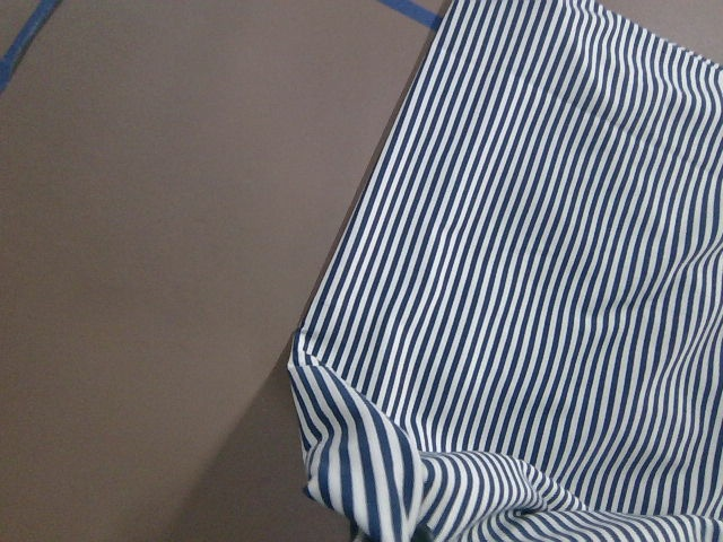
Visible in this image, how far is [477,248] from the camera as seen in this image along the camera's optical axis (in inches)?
11.53

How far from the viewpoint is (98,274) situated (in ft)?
0.892

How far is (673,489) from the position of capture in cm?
28.5

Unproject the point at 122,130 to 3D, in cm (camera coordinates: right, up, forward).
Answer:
(-12.9, 7.7, 28.3)

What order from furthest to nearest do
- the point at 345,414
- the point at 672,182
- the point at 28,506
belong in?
the point at 672,182 > the point at 28,506 > the point at 345,414

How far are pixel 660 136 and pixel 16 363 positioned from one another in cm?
37.9

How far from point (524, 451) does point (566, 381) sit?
0.044m

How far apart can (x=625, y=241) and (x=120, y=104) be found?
292 mm

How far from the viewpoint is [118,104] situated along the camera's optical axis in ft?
0.935

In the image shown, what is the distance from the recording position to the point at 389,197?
291 millimetres

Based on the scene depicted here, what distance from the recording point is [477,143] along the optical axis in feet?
0.990

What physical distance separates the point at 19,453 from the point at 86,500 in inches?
1.58

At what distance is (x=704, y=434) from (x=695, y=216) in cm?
12.5

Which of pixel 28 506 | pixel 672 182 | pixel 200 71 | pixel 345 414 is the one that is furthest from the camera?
pixel 672 182

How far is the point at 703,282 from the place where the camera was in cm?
30.4

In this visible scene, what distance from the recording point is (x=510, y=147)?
304 millimetres

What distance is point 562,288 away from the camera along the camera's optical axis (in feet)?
0.971

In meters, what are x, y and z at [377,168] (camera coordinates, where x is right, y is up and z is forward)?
(0.009, 0.059, 0.293)

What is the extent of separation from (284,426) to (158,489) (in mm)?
68

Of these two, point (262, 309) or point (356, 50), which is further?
point (356, 50)

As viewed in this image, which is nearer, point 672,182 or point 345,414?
point 345,414

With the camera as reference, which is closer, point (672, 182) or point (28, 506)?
point (28, 506)

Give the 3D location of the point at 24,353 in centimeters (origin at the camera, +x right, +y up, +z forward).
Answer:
(-16.9, -4.0, 26.3)
